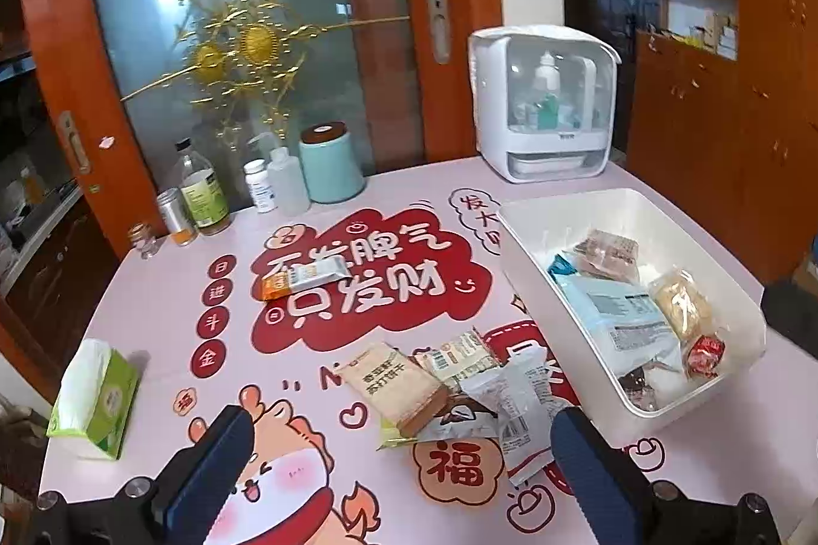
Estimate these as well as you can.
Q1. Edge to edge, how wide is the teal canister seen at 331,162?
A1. 101 mm

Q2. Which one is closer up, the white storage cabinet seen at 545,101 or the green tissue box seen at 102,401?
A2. the green tissue box

